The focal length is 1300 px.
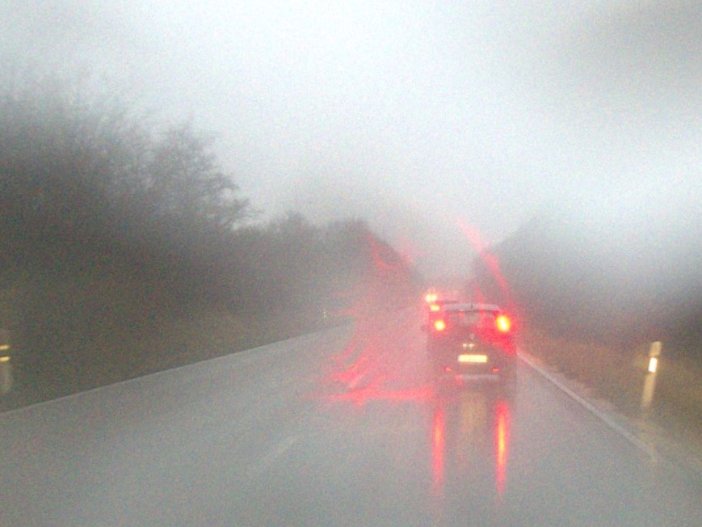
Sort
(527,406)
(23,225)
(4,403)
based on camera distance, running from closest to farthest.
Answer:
(4,403)
(527,406)
(23,225)

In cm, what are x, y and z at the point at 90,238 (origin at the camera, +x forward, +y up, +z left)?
(3584, 64, 695)

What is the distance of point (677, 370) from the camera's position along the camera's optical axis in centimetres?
1840

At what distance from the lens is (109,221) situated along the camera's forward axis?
38.9m

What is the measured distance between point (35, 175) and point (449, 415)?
1584 cm

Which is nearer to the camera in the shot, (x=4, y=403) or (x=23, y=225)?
(x=4, y=403)

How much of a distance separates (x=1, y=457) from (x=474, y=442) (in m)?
12.1

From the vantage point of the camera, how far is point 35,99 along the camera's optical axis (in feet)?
122

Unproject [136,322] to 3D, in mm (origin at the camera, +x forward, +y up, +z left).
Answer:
(41781, -1788, 6687)

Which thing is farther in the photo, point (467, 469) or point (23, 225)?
point (23, 225)

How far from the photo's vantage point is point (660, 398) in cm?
1842

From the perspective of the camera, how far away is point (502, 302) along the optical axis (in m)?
22.9

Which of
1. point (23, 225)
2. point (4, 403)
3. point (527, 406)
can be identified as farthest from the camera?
point (23, 225)

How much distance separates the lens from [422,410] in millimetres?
22886

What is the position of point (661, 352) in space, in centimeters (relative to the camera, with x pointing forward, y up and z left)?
(1841, -122, -445)

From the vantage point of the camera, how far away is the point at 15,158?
35162 millimetres

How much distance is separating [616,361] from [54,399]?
803 centimetres

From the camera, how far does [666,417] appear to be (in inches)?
655

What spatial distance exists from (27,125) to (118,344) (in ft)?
20.5

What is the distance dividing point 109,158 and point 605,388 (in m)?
23.3

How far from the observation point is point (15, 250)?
32.4m

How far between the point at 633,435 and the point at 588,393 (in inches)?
34.1
